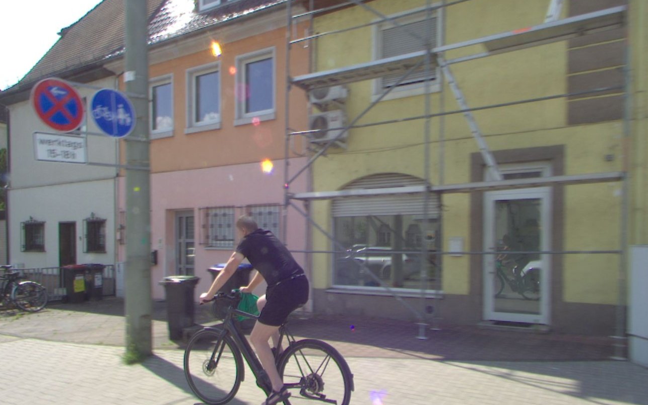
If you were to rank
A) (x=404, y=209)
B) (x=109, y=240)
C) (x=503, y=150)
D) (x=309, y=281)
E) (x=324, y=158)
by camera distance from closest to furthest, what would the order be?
(x=309, y=281) → (x=503, y=150) → (x=404, y=209) → (x=324, y=158) → (x=109, y=240)

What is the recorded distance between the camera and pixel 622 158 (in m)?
7.48

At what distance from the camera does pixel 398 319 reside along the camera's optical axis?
9045 millimetres

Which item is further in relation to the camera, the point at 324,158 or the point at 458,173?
the point at 324,158

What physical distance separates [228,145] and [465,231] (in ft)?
19.3

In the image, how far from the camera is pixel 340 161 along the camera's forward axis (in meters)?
9.98

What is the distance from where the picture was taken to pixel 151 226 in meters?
6.67

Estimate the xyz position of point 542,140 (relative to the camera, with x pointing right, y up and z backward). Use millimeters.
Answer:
(3479, 939, -8077)

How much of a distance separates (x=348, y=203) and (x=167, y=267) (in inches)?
213

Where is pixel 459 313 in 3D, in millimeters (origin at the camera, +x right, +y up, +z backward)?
(2353, -1847, -8511)

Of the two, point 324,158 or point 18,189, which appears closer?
point 324,158

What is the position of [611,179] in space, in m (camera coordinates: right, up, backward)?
(3.72, 0.28, -6.51)

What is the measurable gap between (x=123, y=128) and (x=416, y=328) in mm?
5384

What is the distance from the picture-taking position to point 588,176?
7680 millimetres

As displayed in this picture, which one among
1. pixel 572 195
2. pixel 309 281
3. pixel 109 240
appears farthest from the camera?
pixel 109 240

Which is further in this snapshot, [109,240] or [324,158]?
[109,240]

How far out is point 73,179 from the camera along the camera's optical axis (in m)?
14.8

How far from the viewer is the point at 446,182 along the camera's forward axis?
8827 mm

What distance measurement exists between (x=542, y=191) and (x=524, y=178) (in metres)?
0.36

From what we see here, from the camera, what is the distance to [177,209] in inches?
500

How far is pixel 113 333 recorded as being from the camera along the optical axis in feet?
26.3

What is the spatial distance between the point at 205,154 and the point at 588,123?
8099mm

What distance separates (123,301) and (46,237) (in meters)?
5.03
